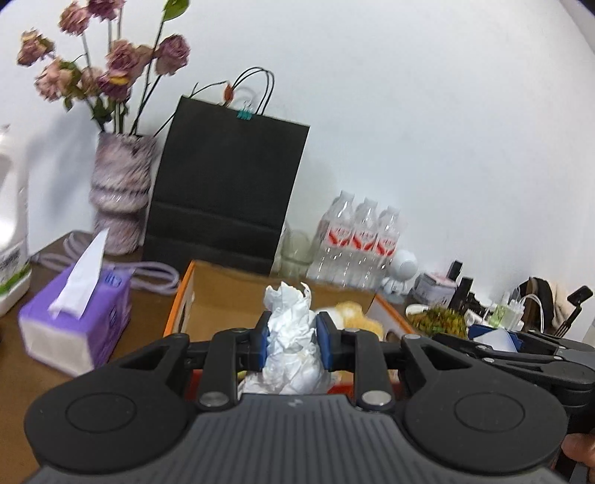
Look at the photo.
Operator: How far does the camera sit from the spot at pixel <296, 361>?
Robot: 114 millimeters
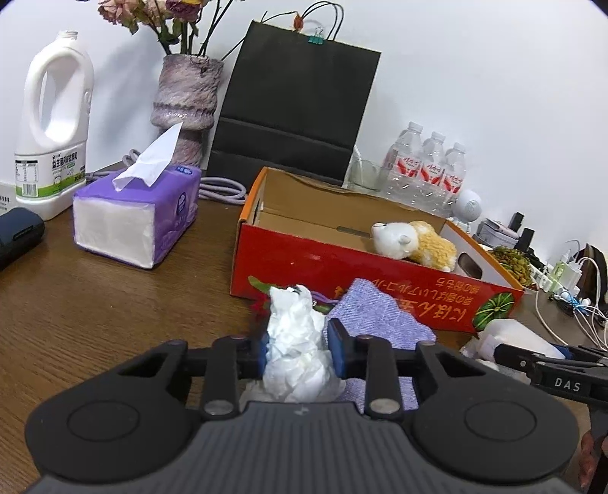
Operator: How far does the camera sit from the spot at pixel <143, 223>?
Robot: 217 millimeters
